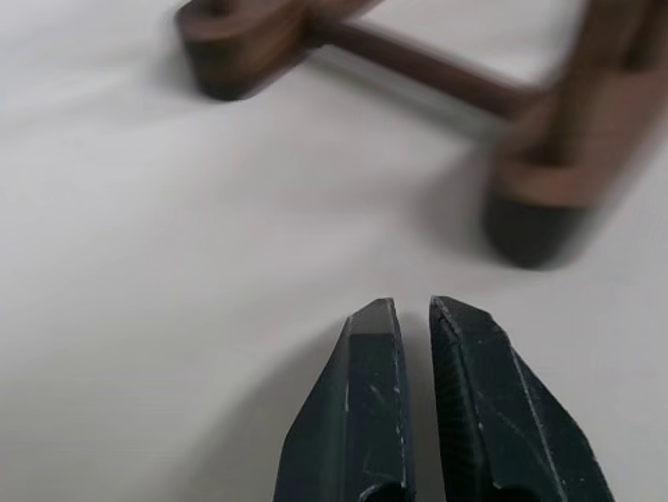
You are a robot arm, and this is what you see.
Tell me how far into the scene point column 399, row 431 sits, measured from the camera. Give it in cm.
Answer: The camera is 6.3 cm from point column 399, row 431.
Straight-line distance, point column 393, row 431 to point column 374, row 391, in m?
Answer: Somewhere around 0.007 m.
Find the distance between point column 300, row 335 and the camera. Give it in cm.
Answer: Close to 10.6 cm.
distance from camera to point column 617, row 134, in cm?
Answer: I'd say 10.9 cm.
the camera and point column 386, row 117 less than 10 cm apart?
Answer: No
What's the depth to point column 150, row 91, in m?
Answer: Point column 150, row 91 sits about 0.167 m away.
